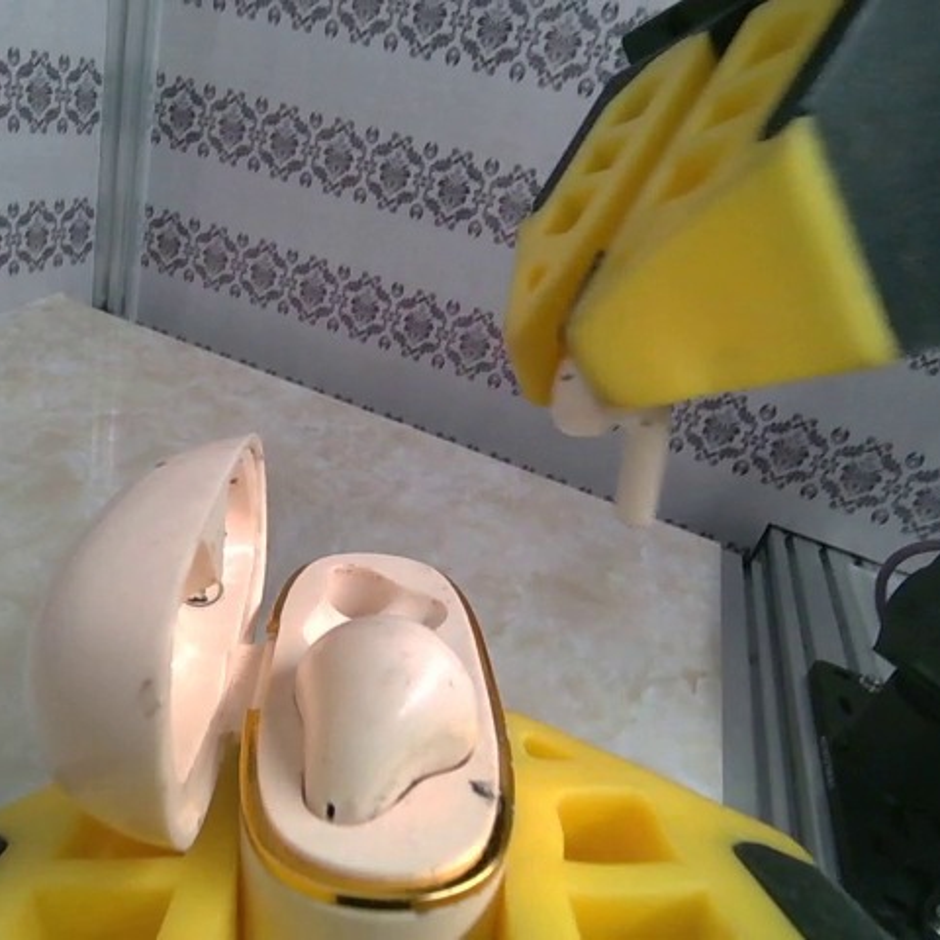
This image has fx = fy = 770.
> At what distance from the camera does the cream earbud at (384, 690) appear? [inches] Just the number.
2.3
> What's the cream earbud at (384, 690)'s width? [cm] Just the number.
1.4
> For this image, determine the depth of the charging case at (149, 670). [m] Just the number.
0.055
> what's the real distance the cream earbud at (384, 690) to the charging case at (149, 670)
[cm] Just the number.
1.7
